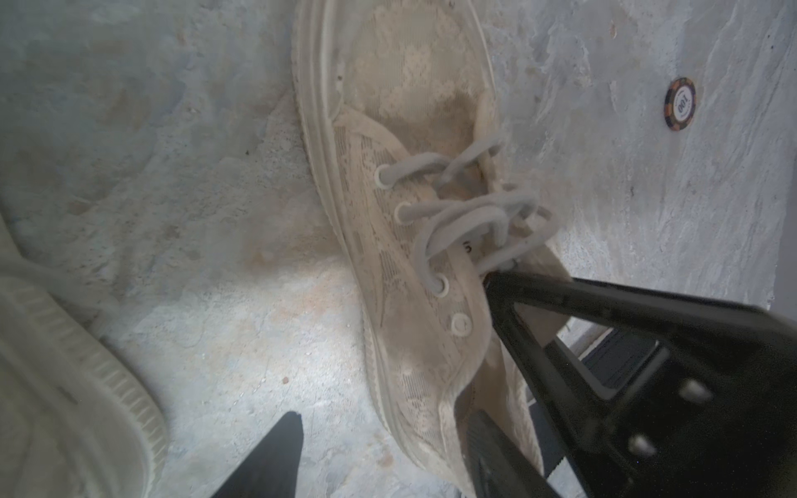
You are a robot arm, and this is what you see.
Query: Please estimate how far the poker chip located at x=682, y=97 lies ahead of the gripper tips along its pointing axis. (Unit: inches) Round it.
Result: 8 in
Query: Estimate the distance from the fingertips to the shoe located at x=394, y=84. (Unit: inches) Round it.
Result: 6 in
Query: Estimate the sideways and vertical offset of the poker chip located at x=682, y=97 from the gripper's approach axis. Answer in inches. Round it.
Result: Right 10 in, up 4 in
